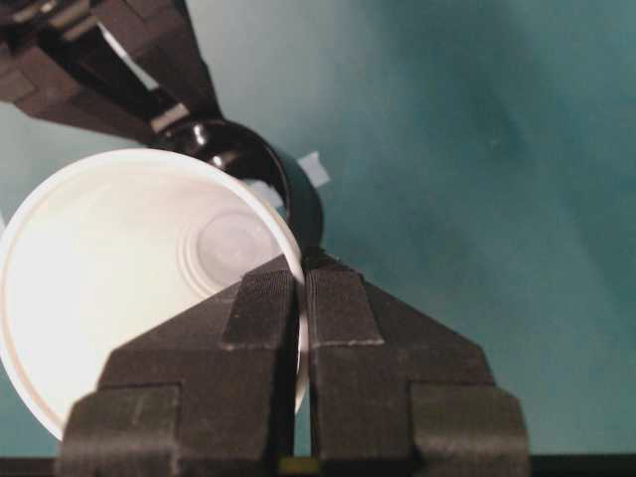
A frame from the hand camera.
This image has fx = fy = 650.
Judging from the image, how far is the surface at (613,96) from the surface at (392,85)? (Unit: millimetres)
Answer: around 110 millimetres
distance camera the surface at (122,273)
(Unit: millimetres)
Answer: around 173 millimetres
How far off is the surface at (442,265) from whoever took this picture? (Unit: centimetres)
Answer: around 33.3 centimetres
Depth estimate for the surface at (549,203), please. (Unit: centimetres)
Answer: around 32.4 centimetres
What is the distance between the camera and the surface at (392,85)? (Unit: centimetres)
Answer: around 34.1 centimetres
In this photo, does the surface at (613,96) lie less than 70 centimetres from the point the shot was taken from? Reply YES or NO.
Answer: YES
